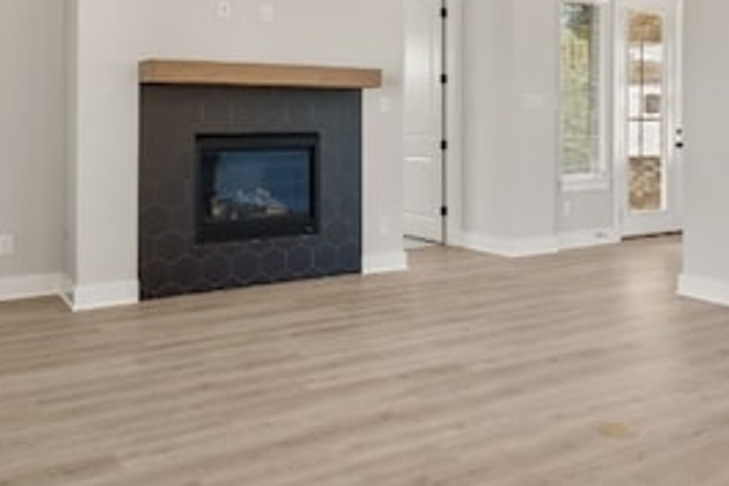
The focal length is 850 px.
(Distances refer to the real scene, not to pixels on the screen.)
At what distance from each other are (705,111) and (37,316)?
4.10 metres

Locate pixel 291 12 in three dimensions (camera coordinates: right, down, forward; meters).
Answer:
(-0.49, -1.57, 5.64)

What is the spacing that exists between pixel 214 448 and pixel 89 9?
307cm

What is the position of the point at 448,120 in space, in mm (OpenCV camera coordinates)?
(745, -1092, 7322)

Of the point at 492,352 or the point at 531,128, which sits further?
the point at 531,128

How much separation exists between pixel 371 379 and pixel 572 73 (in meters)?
4.50

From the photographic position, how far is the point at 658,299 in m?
5.15

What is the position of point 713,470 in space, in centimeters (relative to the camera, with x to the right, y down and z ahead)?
(110, 70, 272)

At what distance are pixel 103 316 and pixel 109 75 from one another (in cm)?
140

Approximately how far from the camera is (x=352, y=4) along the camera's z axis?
5860 mm

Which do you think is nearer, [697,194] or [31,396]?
[31,396]

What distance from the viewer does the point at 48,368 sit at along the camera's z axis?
13.0 ft

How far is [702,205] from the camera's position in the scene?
16.7ft

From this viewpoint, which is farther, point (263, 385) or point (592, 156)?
point (592, 156)

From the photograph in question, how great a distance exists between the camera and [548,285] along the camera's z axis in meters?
5.60

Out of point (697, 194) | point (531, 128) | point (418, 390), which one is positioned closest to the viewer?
point (418, 390)

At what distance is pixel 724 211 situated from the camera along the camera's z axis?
498 centimetres

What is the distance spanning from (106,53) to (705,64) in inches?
143

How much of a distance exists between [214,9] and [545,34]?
286 cm

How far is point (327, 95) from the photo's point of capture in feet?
19.1

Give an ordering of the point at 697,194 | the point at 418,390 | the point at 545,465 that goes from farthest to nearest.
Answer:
the point at 697,194, the point at 418,390, the point at 545,465

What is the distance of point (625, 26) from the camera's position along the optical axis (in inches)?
295

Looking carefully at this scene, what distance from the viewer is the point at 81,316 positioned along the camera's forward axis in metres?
4.96
